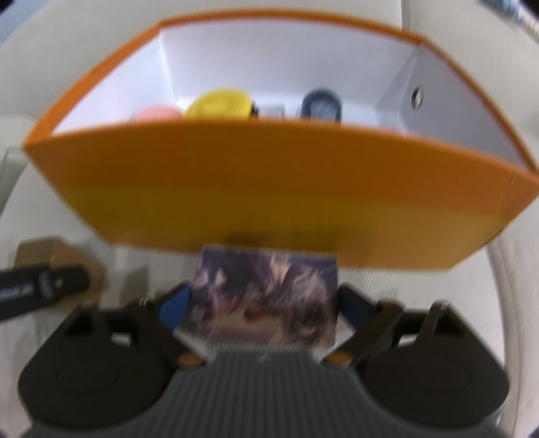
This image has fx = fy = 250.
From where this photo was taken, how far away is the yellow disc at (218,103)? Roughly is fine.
0.17 metres, roughly.
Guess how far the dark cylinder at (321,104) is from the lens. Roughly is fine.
0.23 metres.
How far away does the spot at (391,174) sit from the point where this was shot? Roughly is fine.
0.10 metres.
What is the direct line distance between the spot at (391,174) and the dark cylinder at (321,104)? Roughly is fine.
The distance is about 0.17 metres.
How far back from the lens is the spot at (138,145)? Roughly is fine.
It's 0.10 metres away.
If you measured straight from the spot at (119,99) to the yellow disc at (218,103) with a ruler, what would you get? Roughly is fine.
0.09 metres
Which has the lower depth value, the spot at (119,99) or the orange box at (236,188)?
The orange box at (236,188) is the nearer one.
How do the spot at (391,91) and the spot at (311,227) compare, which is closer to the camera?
Going with the spot at (311,227).
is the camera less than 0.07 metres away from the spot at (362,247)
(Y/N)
N.
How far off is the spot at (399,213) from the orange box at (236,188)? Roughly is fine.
I'd say 0.09 metres.
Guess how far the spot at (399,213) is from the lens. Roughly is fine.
About 0.12 metres from the camera.
